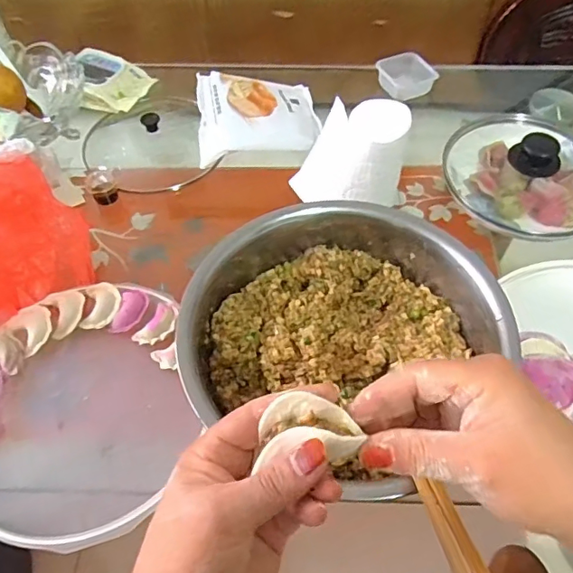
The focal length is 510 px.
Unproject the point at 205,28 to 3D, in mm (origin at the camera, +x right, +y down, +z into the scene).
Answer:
(-196, -624, 1223)

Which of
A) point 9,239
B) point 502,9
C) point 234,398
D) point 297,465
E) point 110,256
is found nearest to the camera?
point 297,465

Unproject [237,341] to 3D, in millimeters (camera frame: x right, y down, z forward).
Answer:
(-46, 51, 475)

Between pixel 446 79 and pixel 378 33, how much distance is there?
0.804 ft

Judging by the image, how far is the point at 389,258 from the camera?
1.794 ft

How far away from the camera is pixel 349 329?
0.480m

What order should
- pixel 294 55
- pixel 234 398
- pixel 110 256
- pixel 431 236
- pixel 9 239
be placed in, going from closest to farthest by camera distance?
pixel 234 398 → pixel 431 236 → pixel 9 239 → pixel 110 256 → pixel 294 55

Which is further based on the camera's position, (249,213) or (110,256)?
(249,213)

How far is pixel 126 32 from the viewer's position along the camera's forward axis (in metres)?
1.248

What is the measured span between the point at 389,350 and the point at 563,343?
19.6 cm

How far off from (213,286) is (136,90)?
0.443 metres

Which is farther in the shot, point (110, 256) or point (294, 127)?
point (110, 256)

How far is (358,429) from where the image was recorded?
0.876ft

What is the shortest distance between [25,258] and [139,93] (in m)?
0.336

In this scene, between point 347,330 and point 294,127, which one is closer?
point 347,330

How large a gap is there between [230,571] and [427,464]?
0.103m

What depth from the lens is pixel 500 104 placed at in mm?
1277

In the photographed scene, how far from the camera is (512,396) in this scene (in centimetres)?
24.3

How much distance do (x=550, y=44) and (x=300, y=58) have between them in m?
0.591

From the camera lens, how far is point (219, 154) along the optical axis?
2.207 feet

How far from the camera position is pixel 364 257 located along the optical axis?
530 mm

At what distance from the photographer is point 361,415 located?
268 mm

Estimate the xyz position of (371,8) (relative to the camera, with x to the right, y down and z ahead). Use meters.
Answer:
(0.193, -0.633, 1.153)
